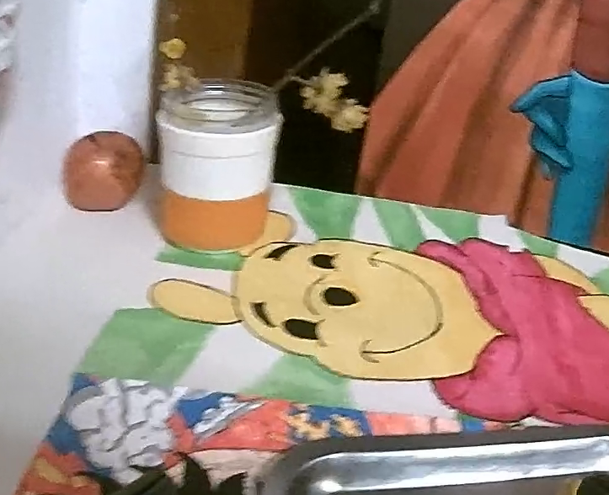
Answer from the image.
lens-to-pixel (x=37, y=358) distance (cm): 32
lens-to-pixel (x=8, y=294) distance (cm): 37
lens-to-pixel (x=85, y=391) distance (cm): 30
lens-to-pixel (x=285, y=242) distance (cm): 46
